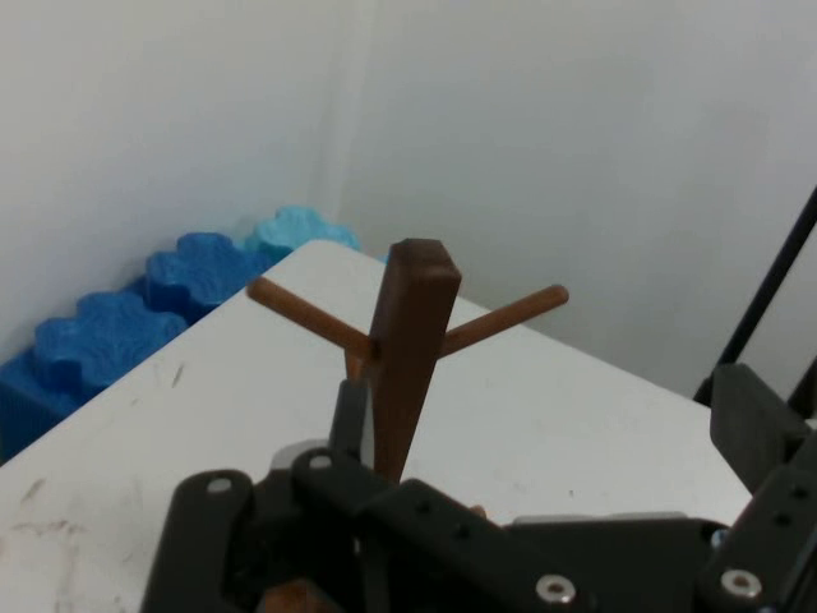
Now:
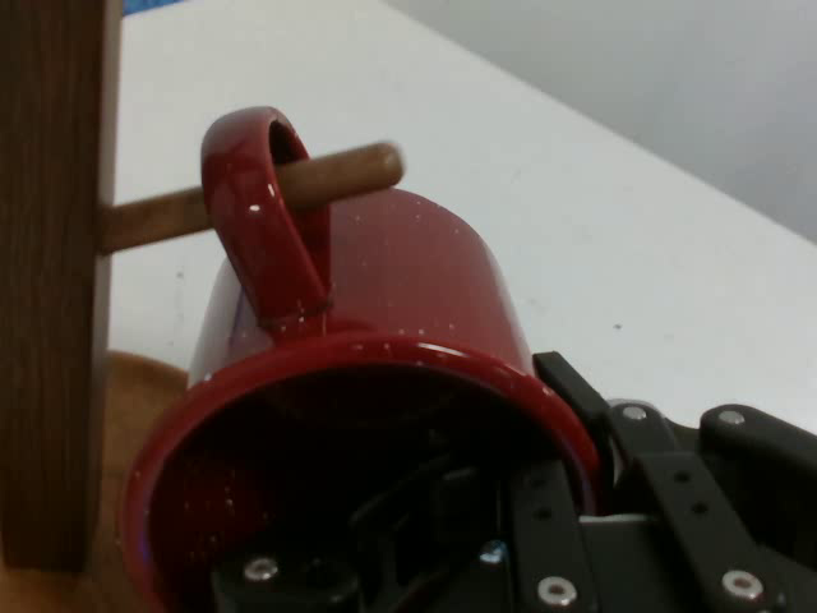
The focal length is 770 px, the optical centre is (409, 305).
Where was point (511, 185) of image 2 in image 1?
[486, 395]
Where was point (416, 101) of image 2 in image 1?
hidden
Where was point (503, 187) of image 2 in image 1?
[481, 397]
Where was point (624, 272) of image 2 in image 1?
[570, 449]
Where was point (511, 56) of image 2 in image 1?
[449, 235]
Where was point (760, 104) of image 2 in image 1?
[643, 259]
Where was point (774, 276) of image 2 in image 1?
[665, 431]
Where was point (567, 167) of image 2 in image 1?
[519, 371]
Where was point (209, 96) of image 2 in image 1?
[282, 367]
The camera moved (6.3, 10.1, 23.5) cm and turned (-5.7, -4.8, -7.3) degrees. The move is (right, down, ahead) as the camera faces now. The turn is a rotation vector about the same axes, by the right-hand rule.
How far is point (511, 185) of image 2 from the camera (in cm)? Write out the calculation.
Same point in image 1: (486, 395)
Lens distortion: small
With the camera's turn undone = (486, 395) rotated by (5.7, 4.8, 7.3) degrees = (544, 332)
Shift in y = 332 - 185 = 147 px
Pixels from centre = 332 - 305 = 27 px
Depth = (focal length * move down - pixels from centre * move ahead) / shift = (770 * 10.1 - 27 * 23.5) / 147 = (7777 - 634.5) / 147 = 7142.5 / 147 = 48.6 cm
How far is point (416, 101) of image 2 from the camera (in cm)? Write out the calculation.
Same point in image 1: hidden, so can't triangulate
Estimated depth ≈ 52.9 cm
